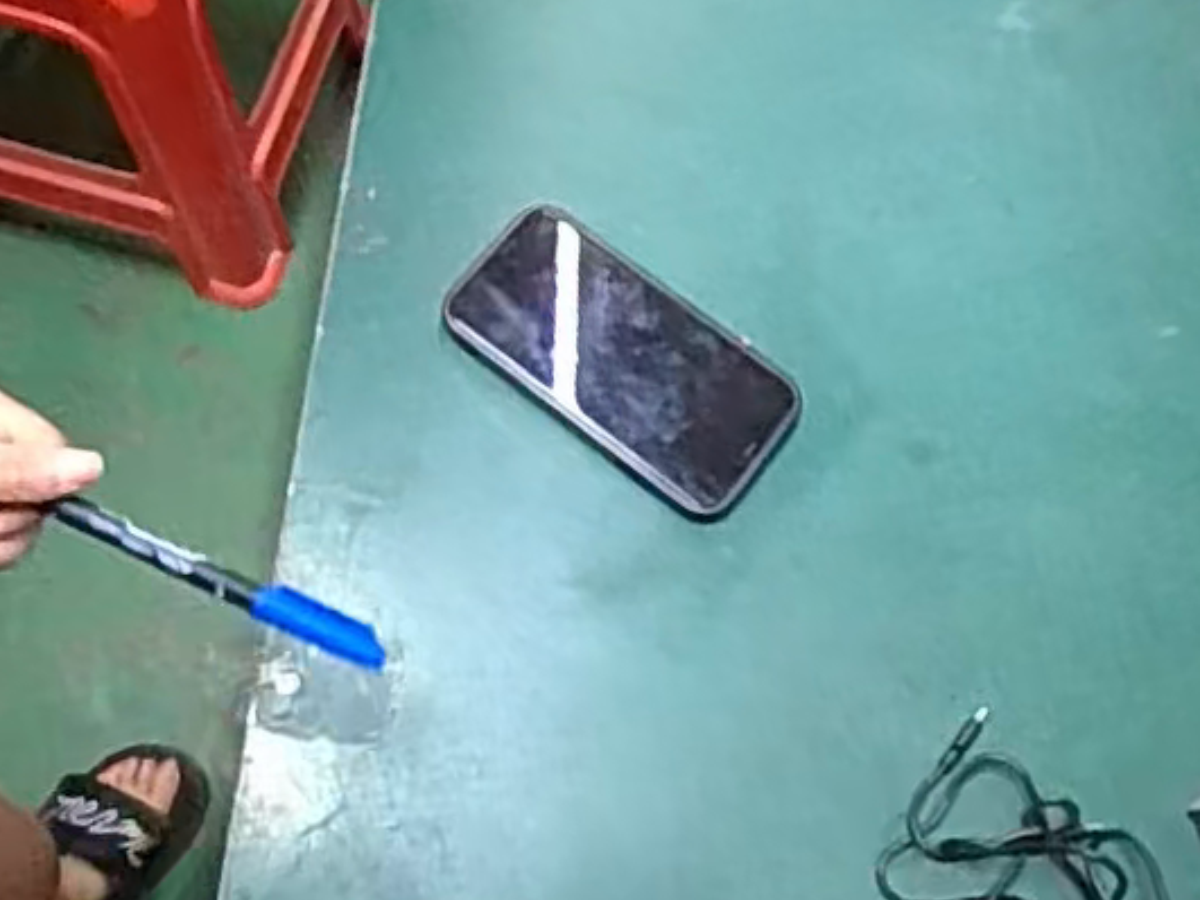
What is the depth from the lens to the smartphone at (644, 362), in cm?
61.5
